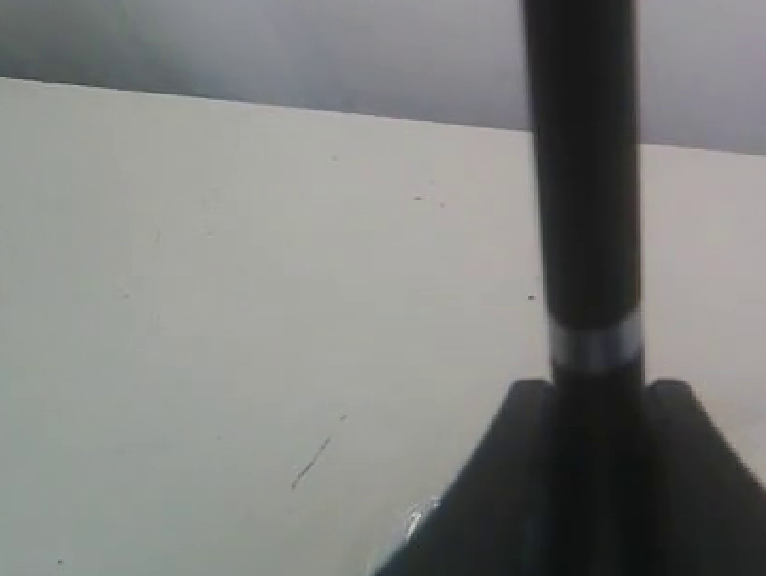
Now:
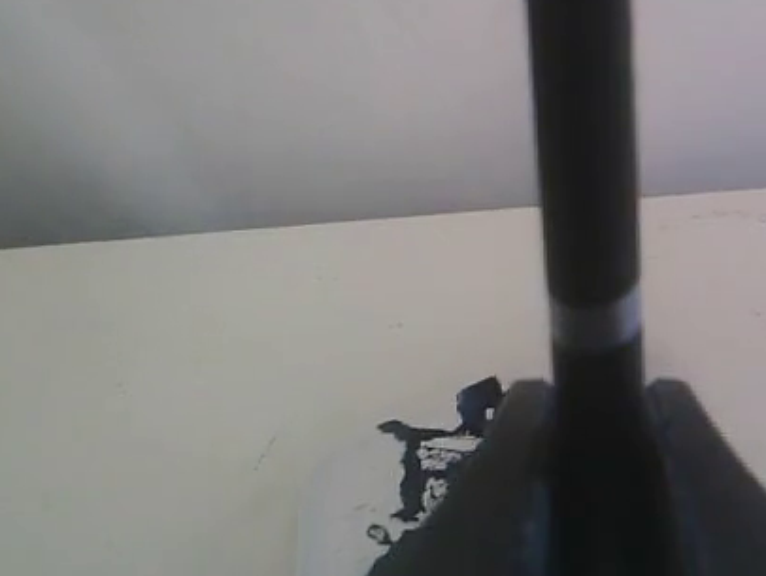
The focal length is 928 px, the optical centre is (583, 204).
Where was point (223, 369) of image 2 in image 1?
[286, 298]
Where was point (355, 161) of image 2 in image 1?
[502, 36]
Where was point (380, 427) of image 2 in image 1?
hidden
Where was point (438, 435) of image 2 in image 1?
hidden
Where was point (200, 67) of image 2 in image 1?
out of view
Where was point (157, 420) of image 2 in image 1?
[183, 356]
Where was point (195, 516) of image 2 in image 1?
[211, 536]
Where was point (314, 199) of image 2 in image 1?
[434, 79]
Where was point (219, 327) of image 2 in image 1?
[289, 235]
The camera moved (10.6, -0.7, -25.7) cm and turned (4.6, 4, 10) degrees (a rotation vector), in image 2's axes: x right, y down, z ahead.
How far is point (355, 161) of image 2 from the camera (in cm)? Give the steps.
Same point in image 1: (502, 36)
Lens distortion: small
With the camera's turn undone = (502, 36) rotated by (-4.6, -4, -10) degrees = (416, 133)
Disparity in x = 416 - 355 = 61 px
Pixels from centre = 416 - 583 = -167 px
Depth = (focal length * move right - pixels from centre * move ahead) / disparity = (928 * 10.6 - (-167) * (-25.7)) / 61 = (9836.8 - 4291.9) / 61 = 5544.9 / 61 = 90.9 cm
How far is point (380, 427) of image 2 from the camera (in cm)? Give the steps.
Same point in image 1: hidden, so can't triangulate
Depth by eye ~ 65.2 cm
